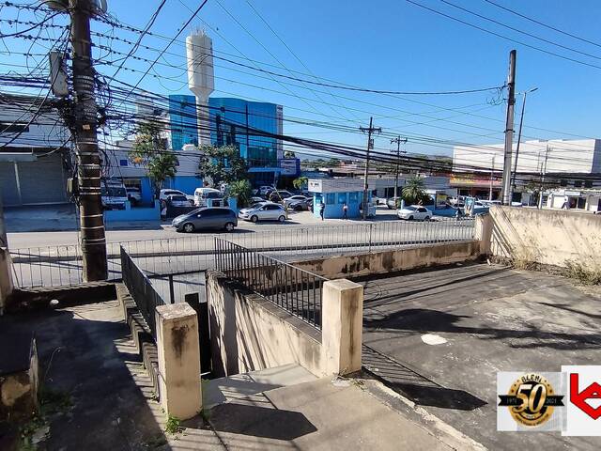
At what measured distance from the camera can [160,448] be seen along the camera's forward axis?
11.2 ft

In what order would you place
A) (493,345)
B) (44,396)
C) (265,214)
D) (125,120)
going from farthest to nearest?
(265,214) → (125,120) → (493,345) → (44,396)

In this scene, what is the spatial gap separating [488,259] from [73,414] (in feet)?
38.7

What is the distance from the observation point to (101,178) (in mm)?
8883

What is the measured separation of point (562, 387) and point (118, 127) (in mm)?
11075

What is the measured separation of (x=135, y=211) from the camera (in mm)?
26125

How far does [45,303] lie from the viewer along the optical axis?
293 inches

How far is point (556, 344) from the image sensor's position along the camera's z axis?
6051 millimetres

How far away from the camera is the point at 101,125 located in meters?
8.17

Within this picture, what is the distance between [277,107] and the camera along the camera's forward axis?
75.2 metres

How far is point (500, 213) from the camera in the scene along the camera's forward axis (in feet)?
38.2

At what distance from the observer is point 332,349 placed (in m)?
4.62

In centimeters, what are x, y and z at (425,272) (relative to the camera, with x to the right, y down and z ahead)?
(377, 143, 1067)

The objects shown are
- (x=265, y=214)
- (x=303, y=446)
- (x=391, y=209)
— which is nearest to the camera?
(x=303, y=446)

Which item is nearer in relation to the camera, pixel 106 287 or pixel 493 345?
pixel 493 345

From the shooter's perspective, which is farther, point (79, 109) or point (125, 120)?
point (125, 120)

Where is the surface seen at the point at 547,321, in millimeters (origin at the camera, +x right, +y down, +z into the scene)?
(4897, 1905, 7020)

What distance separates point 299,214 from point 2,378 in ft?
108

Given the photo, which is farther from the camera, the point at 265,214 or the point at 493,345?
the point at 265,214

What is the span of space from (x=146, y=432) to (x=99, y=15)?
8169 millimetres

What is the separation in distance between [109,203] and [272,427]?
26737mm

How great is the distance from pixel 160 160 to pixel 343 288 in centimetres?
2938

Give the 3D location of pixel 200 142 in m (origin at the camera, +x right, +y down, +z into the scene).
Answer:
(-15.78, -13.11, 55.97)
